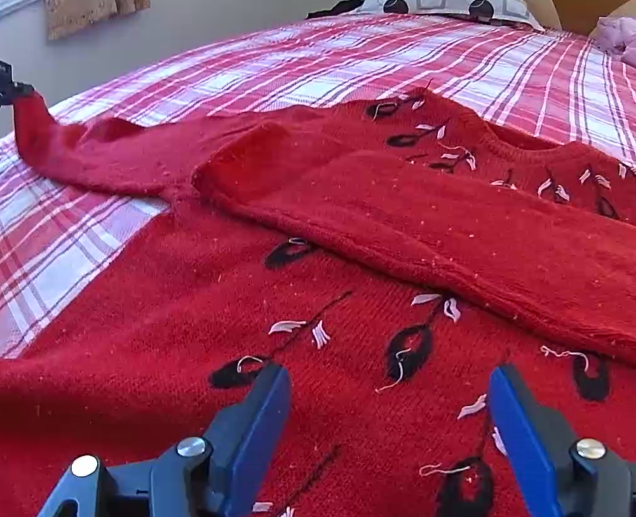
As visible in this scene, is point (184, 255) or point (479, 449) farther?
point (184, 255)

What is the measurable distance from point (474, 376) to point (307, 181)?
0.17 m

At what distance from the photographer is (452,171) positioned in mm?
271

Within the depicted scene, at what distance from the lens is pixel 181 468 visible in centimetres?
6.9

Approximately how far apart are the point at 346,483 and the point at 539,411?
7.1 cm

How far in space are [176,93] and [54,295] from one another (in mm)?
370

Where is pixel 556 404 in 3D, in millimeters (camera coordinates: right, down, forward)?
(92, 58, 125)

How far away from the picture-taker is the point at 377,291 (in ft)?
0.61

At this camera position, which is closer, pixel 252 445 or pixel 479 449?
pixel 252 445

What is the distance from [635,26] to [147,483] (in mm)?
1378

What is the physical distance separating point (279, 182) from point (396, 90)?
0.751 ft

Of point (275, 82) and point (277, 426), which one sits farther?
point (275, 82)

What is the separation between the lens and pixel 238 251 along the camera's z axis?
0.21 m

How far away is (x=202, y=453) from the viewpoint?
0.07 metres

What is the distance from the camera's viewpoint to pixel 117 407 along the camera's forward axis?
0.441 feet

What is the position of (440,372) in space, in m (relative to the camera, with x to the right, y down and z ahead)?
(0.048, 0.046, 0.146)

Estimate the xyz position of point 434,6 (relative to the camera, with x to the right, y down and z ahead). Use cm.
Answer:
(32.7, -79.9, 100.4)

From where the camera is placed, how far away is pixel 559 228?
20.4 cm

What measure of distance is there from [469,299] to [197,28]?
1741 mm

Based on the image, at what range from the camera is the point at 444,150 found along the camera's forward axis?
28.7 centimetres

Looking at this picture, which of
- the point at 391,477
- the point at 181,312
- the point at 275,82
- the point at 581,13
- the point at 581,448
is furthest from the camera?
the point at 581,13

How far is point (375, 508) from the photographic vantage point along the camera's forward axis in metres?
0.11

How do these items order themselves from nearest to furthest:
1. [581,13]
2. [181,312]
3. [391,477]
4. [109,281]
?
[391,477] → [181,312] → [109,281] → [581,13]
